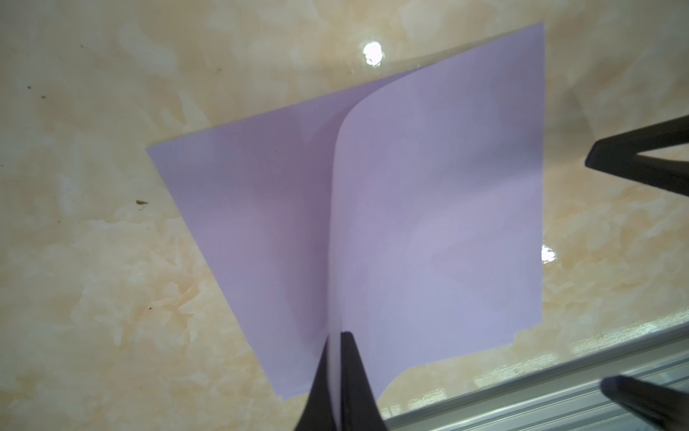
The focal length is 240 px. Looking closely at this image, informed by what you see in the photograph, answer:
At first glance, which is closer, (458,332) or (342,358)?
(342,358)

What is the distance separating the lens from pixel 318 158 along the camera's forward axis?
13.3 cm

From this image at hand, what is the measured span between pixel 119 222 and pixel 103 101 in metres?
0.06

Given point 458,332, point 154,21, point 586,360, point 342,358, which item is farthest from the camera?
point 586,360

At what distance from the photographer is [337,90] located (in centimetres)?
12.2

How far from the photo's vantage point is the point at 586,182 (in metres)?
0.15

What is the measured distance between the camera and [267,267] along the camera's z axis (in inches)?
6.18

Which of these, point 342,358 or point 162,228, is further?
point 162,228

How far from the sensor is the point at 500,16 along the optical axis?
116 millimetres

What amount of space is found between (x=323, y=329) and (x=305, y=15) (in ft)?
0.59

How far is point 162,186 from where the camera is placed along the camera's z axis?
0.13 metres

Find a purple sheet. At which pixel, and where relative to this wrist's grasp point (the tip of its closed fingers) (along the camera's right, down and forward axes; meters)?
(428, 224), offset (0.054, -0.042, 0.056)

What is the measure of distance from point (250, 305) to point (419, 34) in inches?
7.10

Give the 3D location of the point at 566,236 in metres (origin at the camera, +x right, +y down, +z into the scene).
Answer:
(0.155, 0.017, 0.166)

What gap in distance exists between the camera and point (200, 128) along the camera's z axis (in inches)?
4.87

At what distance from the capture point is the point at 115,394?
19.0 cm

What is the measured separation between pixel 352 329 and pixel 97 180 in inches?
6.67

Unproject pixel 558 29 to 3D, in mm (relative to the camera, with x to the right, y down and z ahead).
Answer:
(108, -84, 119)
